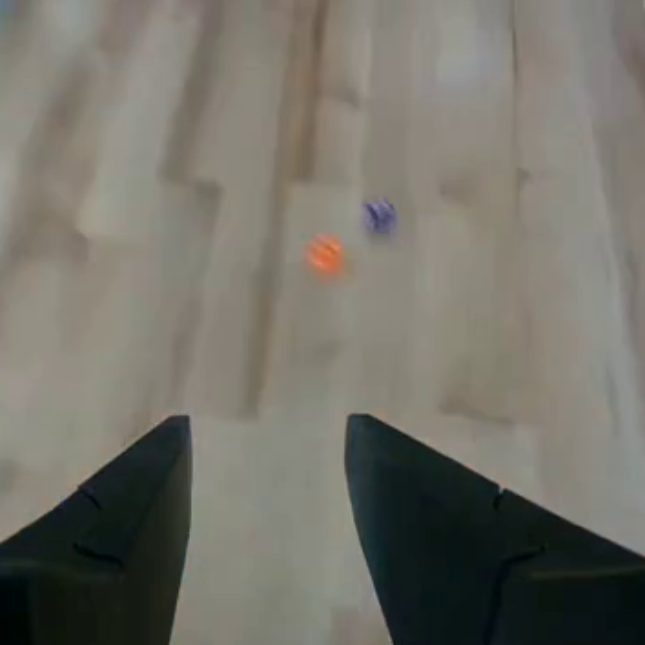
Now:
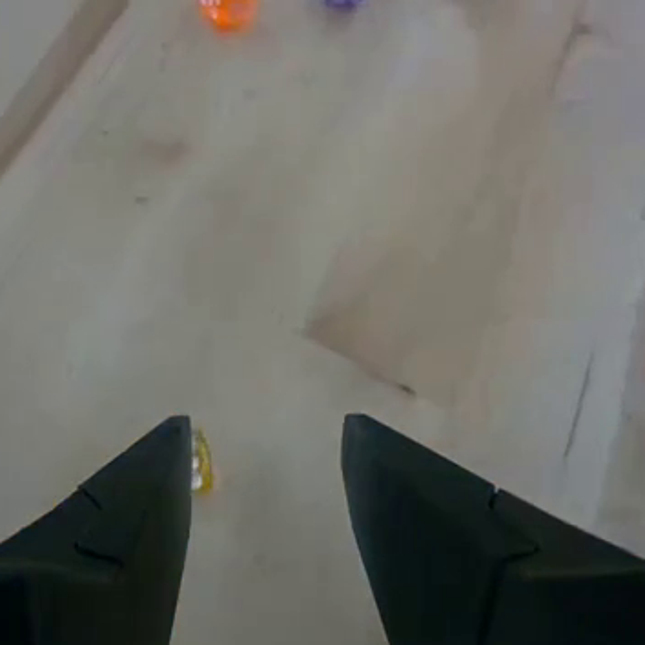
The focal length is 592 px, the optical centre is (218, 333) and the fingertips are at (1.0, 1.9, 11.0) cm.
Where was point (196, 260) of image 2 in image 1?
[370, 394]
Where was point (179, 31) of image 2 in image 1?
[309, 283]
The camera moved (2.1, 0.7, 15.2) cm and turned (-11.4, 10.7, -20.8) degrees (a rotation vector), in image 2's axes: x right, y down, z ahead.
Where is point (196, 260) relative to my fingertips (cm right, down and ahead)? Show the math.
In image 1: (370, 394)
Lens distortion: small
Corrected for the turn = (370, 394) rotated by (11.4, -10.7, 20.8) degrees = (248, 307)
Disparity in x = 248 - 196 = 52 px
Pixels from centre = 248 - 218 = 30 px
Depth = (focal length × move right - pixels from centre × move ahead) / disparity = (592 × 2.1 - 30 × 15.2) / 52 = (1243.2 - 456) / 52 = 787.2 / 52 = 15.1 cm
Right of the camera = (x - centre x) × depth / focal length = (196 - 218) × 15.1 / 592 = -0.6 cm
Down from the camera = (y - centre y) × depth / focal length = (260 - 333) × 15.1 / 592 = -1.9 cm
From the fingertips = (right, down, depth) - fingertips = (-0.6, -1.9, 15.1) - (1.0, 1.9, 11.0) = (-1.6, -3.8, 4.1) cm
Would the fingertips close on that exact spot? no
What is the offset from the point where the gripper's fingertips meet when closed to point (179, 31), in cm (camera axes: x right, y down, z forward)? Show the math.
In image 1: (309, 283)
Lens distortion: small
Corrected for the turn = (309, 283) rotated by (11.4, -10.7, 20.8) degrees = (234, 181)
Disparity in y = 181 - 31 = 150 px
Pixels from centre = 181 - 333 = -152 px
Depth = (focal length × move down - pixels from centre × move ahead) / disparity = (592 × 0.7 - (-152) × 15.2) / 150 = (414.4 - (-2310.4)) / 150 = 2724.8 / 150 = 18.2 cm
Right of the camera = (x - centre x) × depth / focal length = (179 - 218) × 18.2 / 592 = -1.2 cm
Down from the camera = (y - centre y) × depth / focal length = (31 - 333) × 18.2 / 592 = -9.3 cm
From the fingertips = (right, down, depth) - fingertips = (-1.2, -9.3, 18.2) - (1.0, 1.9, 11.0) = (-2.2, -11.2, 7.2) cm
Would the fingertips close on that exact spot? no
